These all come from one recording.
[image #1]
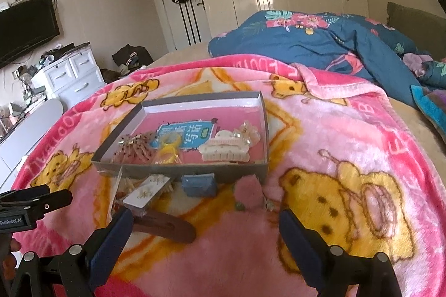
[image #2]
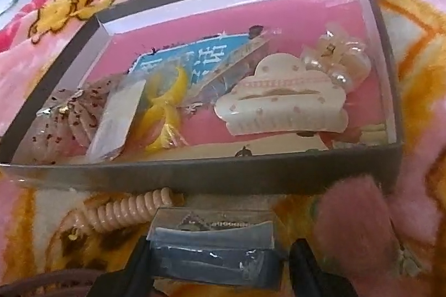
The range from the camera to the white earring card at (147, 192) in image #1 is 23.2 cm.
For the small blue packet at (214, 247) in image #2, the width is 2.5 cm.
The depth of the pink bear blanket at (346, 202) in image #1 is 18.6 cm.
